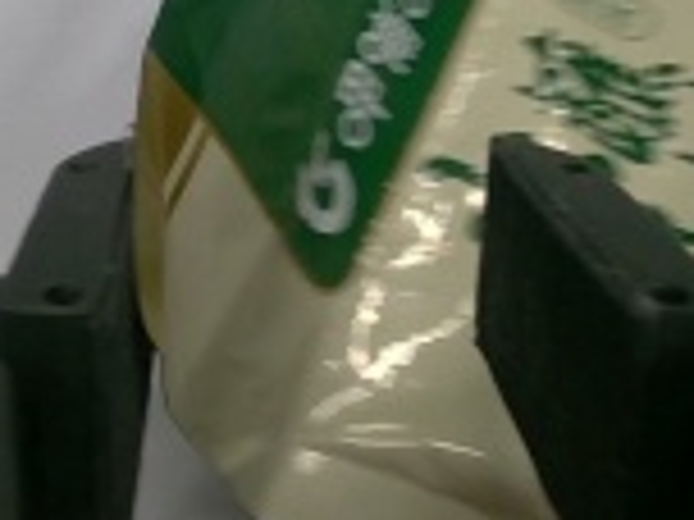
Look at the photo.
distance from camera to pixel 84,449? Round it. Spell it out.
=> seven centimetres
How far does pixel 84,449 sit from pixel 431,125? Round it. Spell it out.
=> nine centimetres
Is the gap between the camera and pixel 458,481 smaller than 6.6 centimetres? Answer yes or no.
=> no
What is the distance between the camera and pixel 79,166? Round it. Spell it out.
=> nine centimetres
